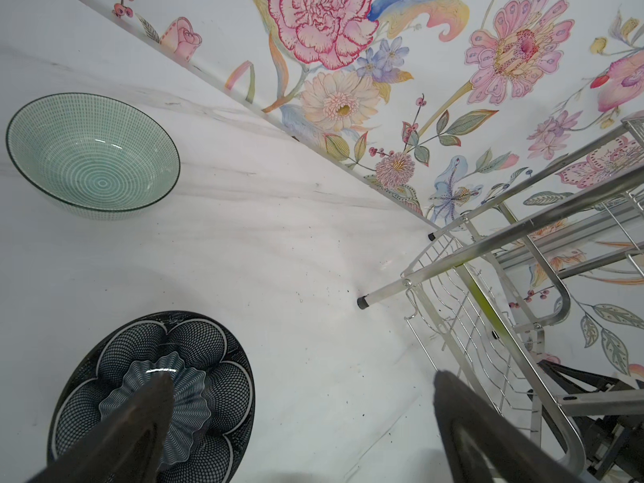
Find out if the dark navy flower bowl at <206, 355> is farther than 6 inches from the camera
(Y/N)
Y.
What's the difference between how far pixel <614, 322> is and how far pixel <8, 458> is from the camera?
18.5 inches.
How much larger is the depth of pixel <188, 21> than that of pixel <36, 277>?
7.6 inches.
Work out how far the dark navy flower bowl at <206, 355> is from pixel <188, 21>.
17.5 inches.
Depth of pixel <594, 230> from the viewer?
27.1 inches.
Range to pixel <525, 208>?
27.3 inches.
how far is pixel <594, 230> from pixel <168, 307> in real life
35.7 inches.
